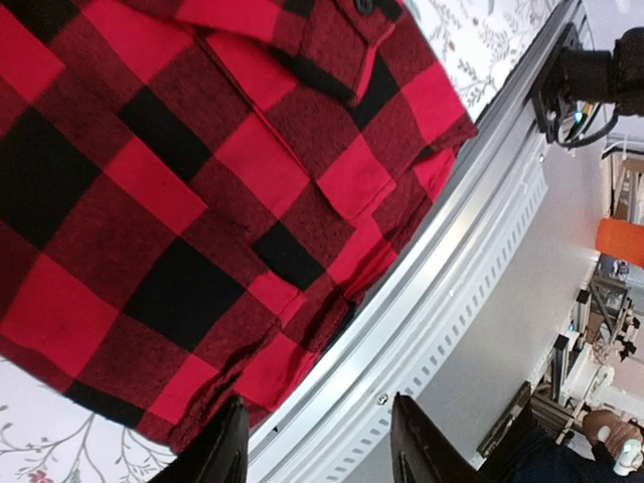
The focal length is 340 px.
- So how much further back is the point at (585, 173) than the point at (461, 382), then? Answer in cm. Use a full sentence.
- The camera's distance to the point at (585, 173) is greater than its distance to the point at (461, 382) by 9.9 cm.
- Which one's further back, the point at (495, 443) or the point at (540, 73)? Use a full sentence.
- Between the point at (540, 73) and the point at (495, 443), the one that lies farther from the camera is the point at (495, 443).
- The point at (79, 356) — depth? Answer in cm. Use a full sentence.
- The distance between the lens and the point at (79, 356) is 11.2 cm.
- Check the photo: how much farther is the point at (153, 411) than the point at (121, 156)? Answer in cm. Use a full sentence.
- How much farther the point at (153, 411) is than the point at (121, 156) from the camera: 2.5 cm.
